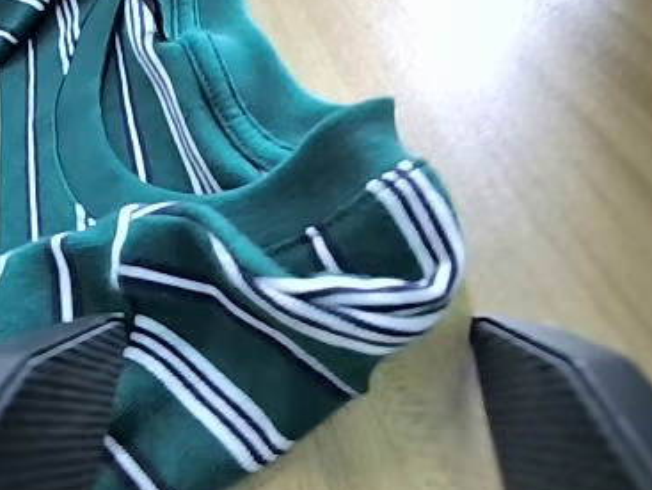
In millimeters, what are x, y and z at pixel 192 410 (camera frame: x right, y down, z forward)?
(-26, 33, 103)

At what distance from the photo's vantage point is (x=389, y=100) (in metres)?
0.112

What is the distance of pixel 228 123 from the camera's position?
0.140 metres

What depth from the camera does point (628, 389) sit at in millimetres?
67

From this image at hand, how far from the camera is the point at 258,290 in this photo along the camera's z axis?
9.8 centimetres

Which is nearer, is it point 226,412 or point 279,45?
point 226,412

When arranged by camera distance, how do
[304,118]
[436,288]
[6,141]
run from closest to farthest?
[436,288] → [304,118] → [6,141]

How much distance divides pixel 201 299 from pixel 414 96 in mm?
73

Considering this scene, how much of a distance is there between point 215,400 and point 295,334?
21 millimetres

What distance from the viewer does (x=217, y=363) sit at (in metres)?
0.103

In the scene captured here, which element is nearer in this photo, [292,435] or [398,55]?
[292,435]

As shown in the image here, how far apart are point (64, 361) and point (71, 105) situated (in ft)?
0.429

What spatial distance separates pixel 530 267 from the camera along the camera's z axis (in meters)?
0.106

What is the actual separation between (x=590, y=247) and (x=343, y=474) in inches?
2.47

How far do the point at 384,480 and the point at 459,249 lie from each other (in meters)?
0.044

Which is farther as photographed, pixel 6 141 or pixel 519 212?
pixel 6 141

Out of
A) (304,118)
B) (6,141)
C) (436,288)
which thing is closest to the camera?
(436,288)

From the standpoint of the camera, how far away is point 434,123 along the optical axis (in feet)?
0.423

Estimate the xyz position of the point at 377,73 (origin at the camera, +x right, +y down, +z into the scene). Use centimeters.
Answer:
(1.3, -4.4, 14.2)

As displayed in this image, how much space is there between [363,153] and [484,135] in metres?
0.034

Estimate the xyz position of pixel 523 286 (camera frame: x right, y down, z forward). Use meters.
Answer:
(0.037, 0.008, 0.105)

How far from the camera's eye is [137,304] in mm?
103

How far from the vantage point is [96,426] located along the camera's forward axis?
0.081m
